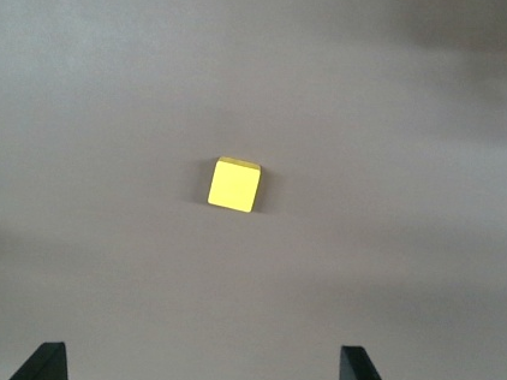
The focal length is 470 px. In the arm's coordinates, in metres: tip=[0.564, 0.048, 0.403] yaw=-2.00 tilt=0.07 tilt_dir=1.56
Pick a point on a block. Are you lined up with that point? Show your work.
Block: at (236, 184)
Going straight down, the gripper lands at: (246, 195)
Gap right in the picture: about -0.011 m
Gap up in the picture: about 0.012 m
Picture right, in the arm's axes = (cos(yaw), sin(yaw)) = (cos(-2.00), sin(-2.00)) = (-0.416, -0.909)
Picture up, in the arm's axes = (-sin(yaw), cos(yaw)) = (0.909, -0.416)
Move = gap right * picture right + gap up * picture up = -0.011 * (-0.416, -0.909) + 0.012 * (0.909, -0.416) = (0.015, 0.005) m
Goal = tip + move = (0.564, 0.048) + (0.015, 0.005) = (0.579, 0.053) m
Distance to move = sqrt(0.015^2 + 0.005^2) = 0.016 m
Lined up (within 0.02 m)? 0.016 < 0.02, so yes
